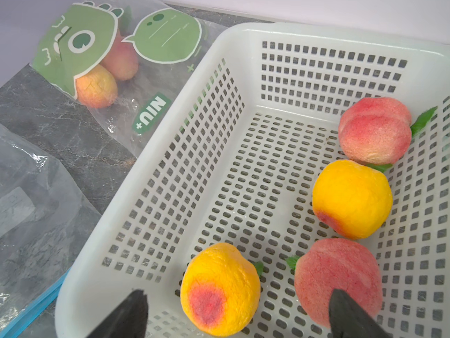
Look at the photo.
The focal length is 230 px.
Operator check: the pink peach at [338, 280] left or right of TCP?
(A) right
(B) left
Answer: (A)
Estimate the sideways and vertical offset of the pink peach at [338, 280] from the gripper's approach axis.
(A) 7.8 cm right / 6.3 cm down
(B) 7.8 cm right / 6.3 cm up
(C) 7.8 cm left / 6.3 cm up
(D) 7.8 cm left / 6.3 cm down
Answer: (A)
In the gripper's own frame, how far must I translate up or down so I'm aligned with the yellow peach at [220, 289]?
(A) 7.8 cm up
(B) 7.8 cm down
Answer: (B)
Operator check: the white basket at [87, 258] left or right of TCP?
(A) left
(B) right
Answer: (A)
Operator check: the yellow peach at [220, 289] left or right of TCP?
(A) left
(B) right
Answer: (A)
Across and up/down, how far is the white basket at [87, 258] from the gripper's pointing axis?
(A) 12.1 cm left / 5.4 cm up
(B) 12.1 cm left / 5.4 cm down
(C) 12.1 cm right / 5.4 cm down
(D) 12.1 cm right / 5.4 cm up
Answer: (B)
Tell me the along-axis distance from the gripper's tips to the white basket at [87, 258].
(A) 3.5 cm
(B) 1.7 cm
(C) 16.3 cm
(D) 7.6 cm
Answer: (D)
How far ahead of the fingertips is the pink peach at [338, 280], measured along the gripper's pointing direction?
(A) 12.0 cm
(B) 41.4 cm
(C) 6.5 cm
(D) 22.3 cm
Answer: (C)
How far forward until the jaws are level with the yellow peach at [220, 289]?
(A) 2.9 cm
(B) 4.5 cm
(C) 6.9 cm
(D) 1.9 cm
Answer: (C)
